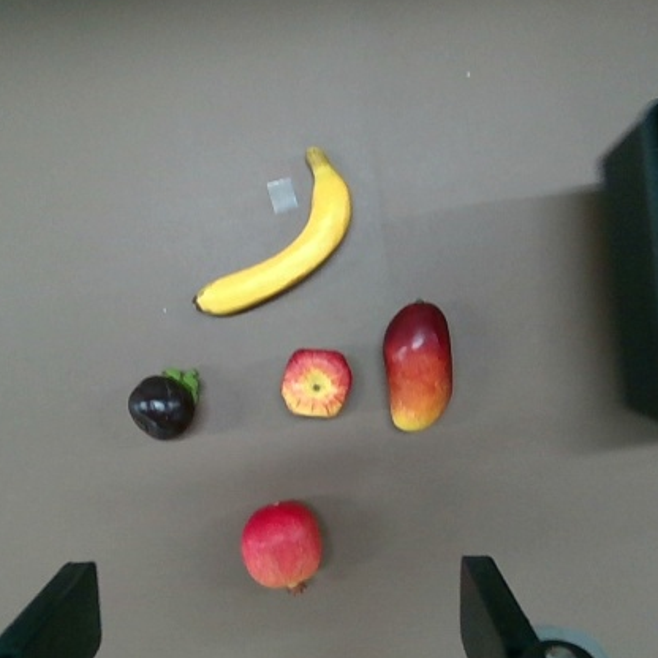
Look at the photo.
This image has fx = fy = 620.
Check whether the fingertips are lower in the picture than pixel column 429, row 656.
No
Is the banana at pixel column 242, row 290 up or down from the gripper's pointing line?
Up
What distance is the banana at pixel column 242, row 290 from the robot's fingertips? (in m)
About 0.426 m
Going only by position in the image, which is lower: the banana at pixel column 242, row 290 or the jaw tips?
The jaw tips
